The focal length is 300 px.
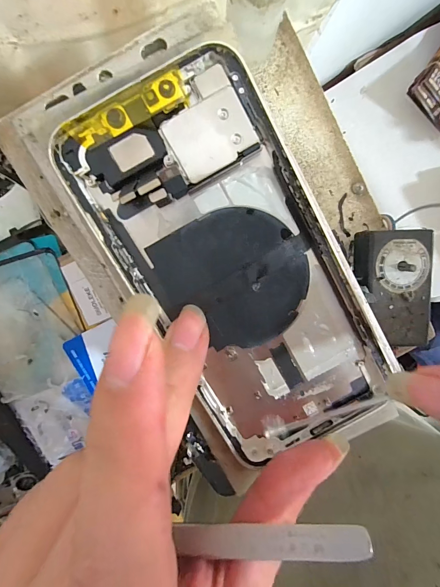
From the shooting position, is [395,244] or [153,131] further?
[395,244]

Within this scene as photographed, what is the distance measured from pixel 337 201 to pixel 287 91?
93 mm

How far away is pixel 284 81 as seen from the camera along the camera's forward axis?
22.5 cm

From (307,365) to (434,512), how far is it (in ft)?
0.619

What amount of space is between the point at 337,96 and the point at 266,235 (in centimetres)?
72.9

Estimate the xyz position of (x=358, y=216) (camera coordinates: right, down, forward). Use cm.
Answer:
(11.6, -6.5, 24.5)

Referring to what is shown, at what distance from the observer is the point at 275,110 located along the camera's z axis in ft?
0.753

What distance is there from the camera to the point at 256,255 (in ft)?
0.375

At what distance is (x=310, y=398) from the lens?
127mm

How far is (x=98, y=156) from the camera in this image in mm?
102

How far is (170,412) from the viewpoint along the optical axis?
9.5cm

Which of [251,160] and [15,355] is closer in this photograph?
[251,160]

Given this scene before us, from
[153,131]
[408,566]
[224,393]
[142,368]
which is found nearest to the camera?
[142,368]

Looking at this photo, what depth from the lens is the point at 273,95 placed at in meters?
0.228

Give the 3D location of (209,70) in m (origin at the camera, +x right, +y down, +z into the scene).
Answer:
(-0.003, -0.074, 0.098)

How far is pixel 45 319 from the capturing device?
0.226 meters

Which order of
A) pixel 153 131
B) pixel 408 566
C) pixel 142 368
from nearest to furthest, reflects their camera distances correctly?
1. pixel 142 368
2. pixel 153 131
3. pixel 408 566

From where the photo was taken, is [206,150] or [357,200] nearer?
[206,150]

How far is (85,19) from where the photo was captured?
0.759ft

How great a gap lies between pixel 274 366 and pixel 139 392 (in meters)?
0.072

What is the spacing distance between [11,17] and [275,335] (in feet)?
0.905

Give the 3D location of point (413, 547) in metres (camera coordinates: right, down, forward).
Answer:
(0.131, 0.171, 0.204)

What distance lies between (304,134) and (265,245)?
168 millimetres
